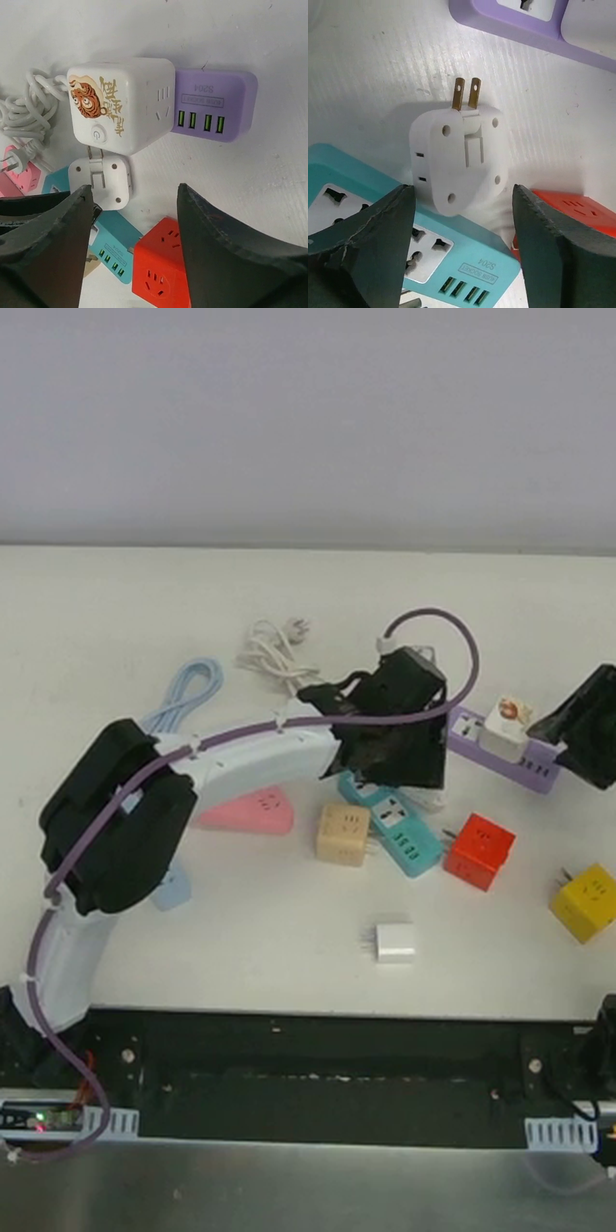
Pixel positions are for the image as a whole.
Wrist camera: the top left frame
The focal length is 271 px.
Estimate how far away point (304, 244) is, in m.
0.212
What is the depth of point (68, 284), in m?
0.093
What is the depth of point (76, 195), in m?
0.120
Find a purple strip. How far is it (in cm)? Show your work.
Location: (214, 103)
Edges: (212, 139), (217, 70)
Apparent span = sqrt((217 - 212)^2 + (139 - 70)^2) = 69 px
Actual span ≈ 4.8 cm
Depth = focal length * actual span / apparent span = 271 * 4.8 / 69 = 18.9 cm
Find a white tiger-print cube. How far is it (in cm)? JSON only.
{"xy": [121, 109], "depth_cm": 16.5}
